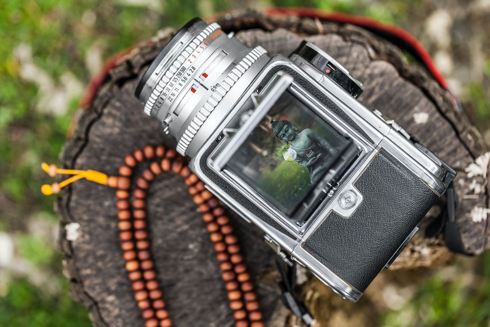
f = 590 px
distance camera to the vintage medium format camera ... 33.6 cm.
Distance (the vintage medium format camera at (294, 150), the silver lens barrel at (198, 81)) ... 7.0 cm.
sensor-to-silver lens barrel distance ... 34.8 cm.
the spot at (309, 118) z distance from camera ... 33.2 cm.
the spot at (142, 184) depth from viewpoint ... 41.0 cm.
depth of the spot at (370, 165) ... 33.3 cm.
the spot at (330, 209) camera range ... 33.5 cm.
